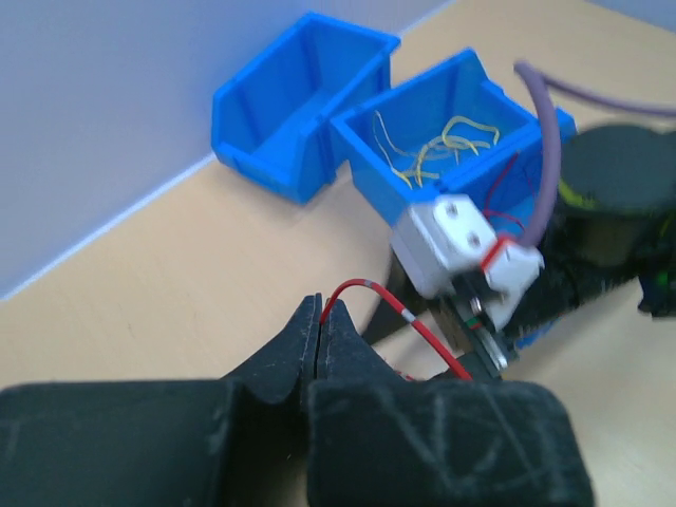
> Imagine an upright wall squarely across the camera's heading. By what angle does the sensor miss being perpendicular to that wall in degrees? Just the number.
31
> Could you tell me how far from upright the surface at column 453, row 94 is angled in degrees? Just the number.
2
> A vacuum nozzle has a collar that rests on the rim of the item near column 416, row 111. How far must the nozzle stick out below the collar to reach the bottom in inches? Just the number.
4.2
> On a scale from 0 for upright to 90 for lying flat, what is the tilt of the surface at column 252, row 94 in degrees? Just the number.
3
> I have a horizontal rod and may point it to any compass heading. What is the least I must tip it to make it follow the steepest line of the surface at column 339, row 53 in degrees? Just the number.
83
